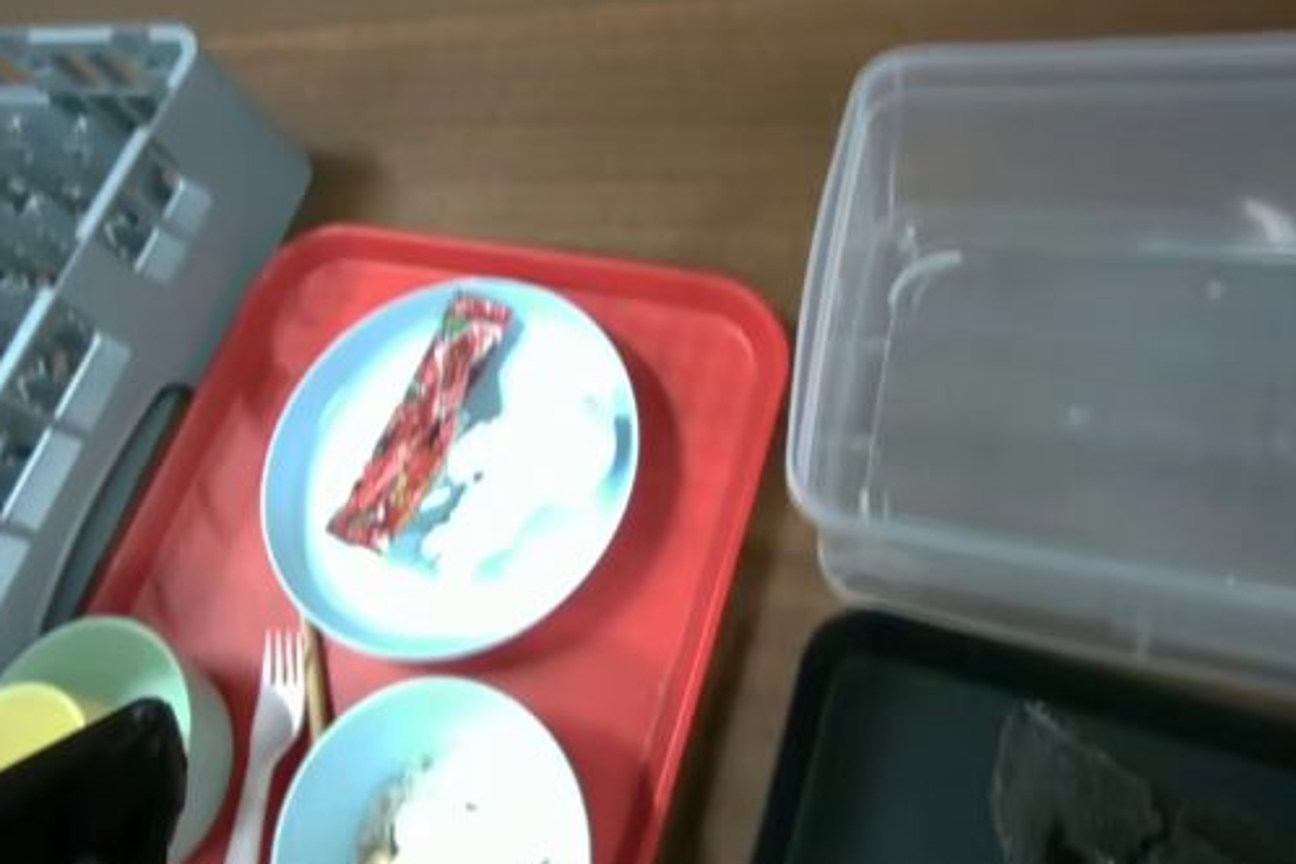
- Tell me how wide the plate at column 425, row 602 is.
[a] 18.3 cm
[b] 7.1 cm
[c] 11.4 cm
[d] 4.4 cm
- [a]
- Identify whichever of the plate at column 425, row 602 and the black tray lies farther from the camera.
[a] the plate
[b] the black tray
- [a]
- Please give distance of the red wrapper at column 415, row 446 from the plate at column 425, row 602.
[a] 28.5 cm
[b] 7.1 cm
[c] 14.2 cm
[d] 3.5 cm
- [b]
